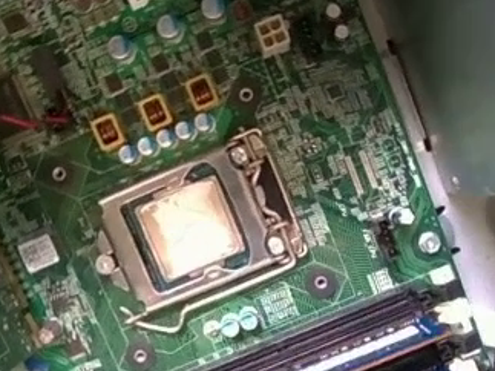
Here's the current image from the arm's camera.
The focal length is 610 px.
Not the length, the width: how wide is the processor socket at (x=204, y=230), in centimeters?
5.0
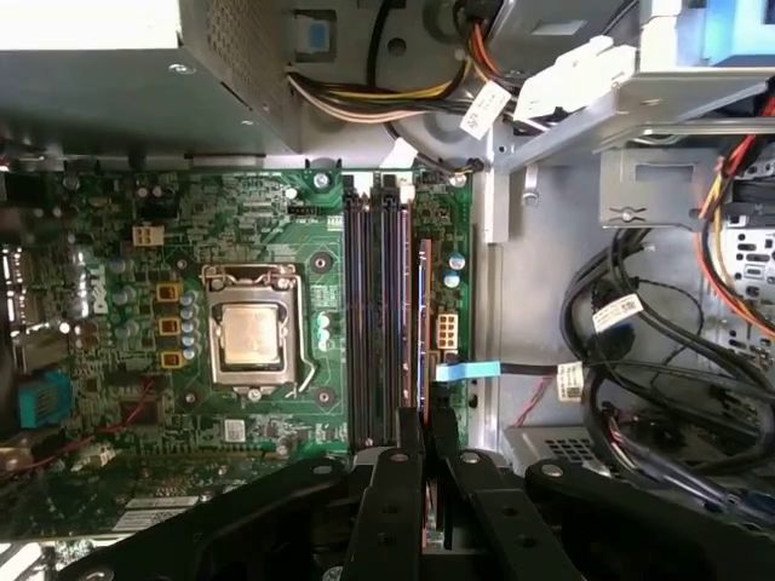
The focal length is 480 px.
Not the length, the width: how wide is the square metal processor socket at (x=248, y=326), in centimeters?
3.1
